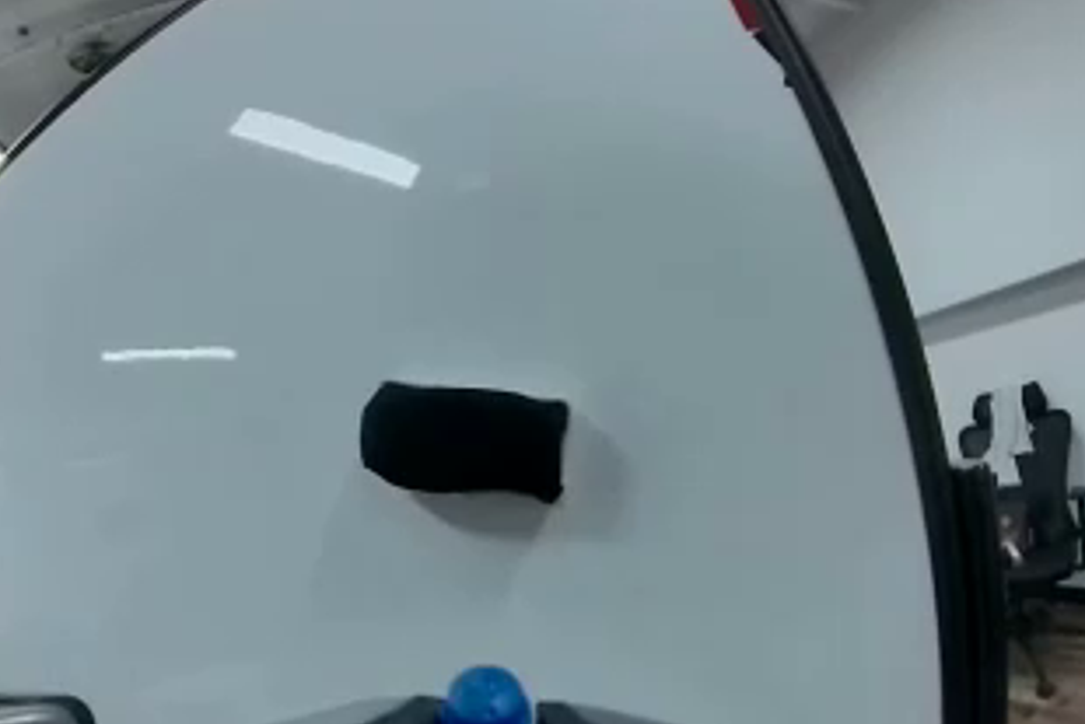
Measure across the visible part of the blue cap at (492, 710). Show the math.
True size: about 1.7 cm
Endpoints: (442, 710), (530, 710)
Apparent size = 530 - 442 = 88 px
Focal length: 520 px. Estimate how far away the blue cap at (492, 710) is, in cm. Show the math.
Depth = focal length * true size / apparent size = 520 * 1.7 / 88 = 10.0 cm
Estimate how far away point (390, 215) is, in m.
0.336
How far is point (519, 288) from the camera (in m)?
0.312
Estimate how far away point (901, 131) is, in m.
1.938
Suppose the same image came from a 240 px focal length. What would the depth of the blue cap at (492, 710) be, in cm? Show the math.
Depth = focal length * true size / apparent size = 240 * 1.7 / 88 = 4.6 cm
